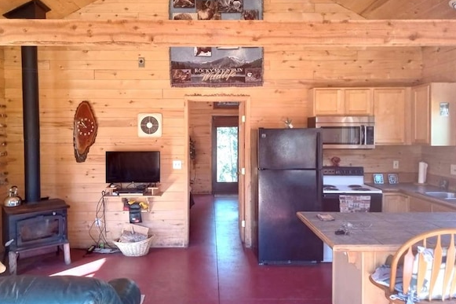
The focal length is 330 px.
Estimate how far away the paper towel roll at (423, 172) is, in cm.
435.2
